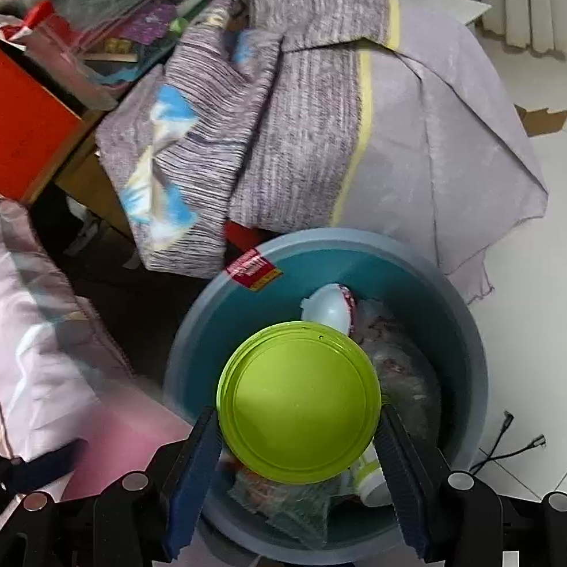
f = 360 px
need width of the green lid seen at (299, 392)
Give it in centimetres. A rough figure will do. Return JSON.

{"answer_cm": 6}

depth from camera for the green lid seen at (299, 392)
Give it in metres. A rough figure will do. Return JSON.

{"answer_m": 0.12}

